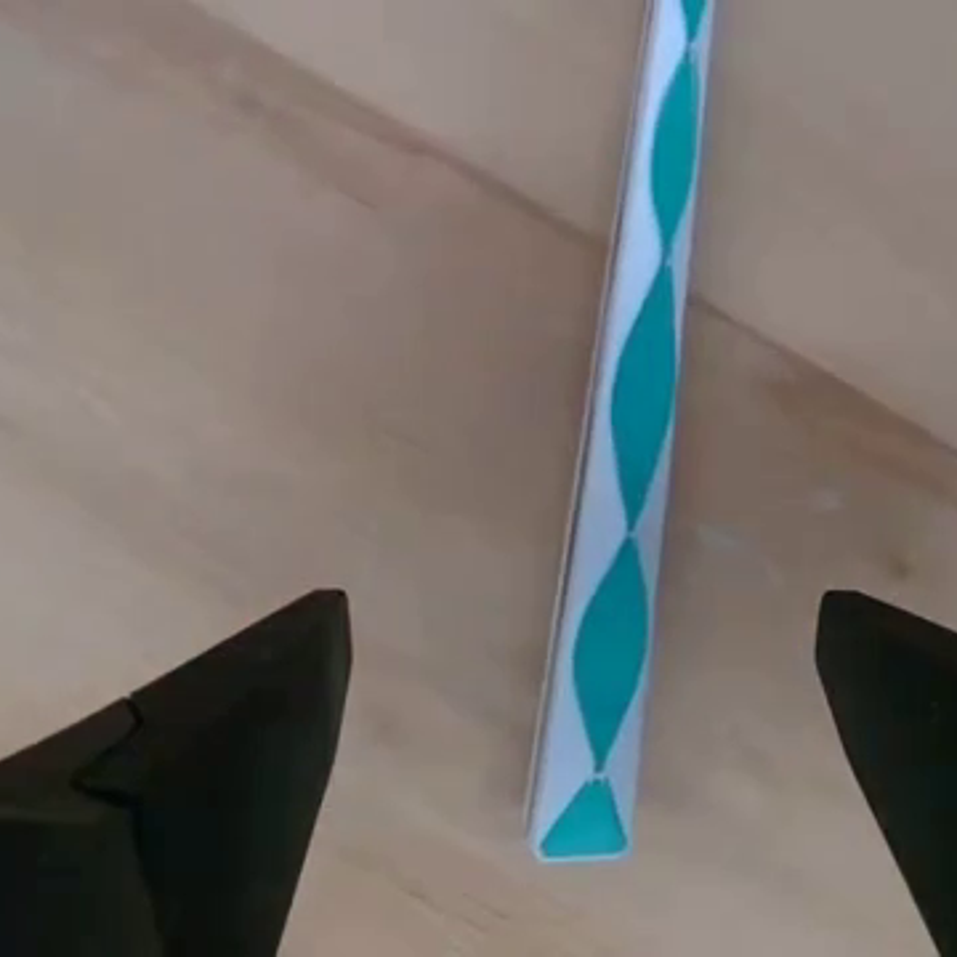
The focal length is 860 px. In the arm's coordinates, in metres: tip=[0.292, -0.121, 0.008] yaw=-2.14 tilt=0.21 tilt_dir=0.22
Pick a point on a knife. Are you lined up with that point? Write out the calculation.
Knife: at (623, 466)
Where the gripper would land: (594, 619)
Offset right in the image ≈ 0.004 m
Offset up in the image ≈ 0.020 m
Image right, in the arm's axes = (cos(yaw), sin(yaw)) = (cos(-2.14), sin(-2.14)) = (-0.539, -0.842)
Image up, in the arm's axes = (-sin(yaw), cos(yaw)) = (0.842, -0.539)
Move = offset right × image right + offset up × image up = 0.004 × (-0.539, -0.842) + 0.020 × (0.842, -0.539) = (0.015, -0.014) m
Goal = tip + move = (0.292, -0.121) + (0.015, -0.014) = (0.307, -0.135) m
Length of the move = √(0.015² + (-0.014)²) = 0.021 m
Lined up (within 0.02 m)? 0.021 ≥ 0.02, so no
